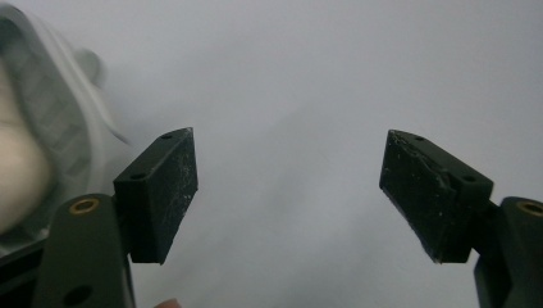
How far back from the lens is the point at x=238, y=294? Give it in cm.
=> The point at x=238, y=294 sits about 15.1 cm away.
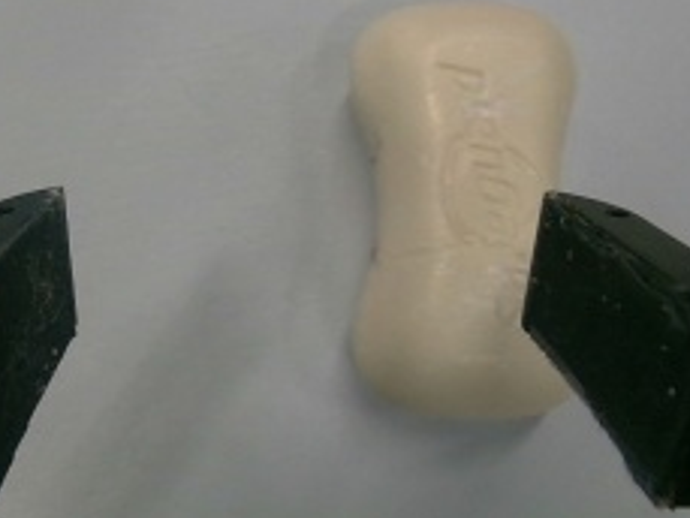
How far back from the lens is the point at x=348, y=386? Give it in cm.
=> The point at x=348, y=386 sits about 16.3 cm away.
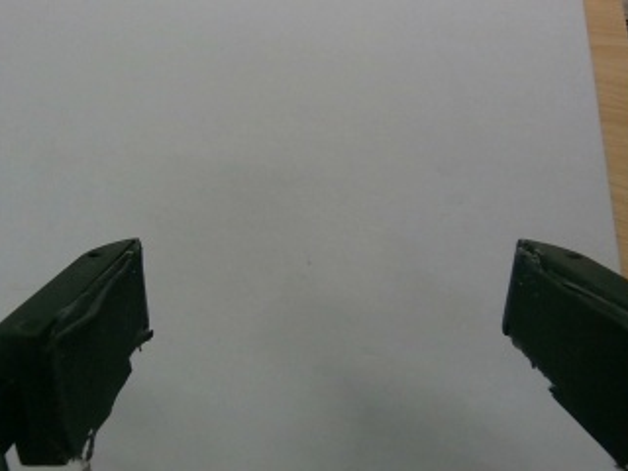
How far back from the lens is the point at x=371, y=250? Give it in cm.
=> The point at x=371, y=250 sits about 17.1 cm away.
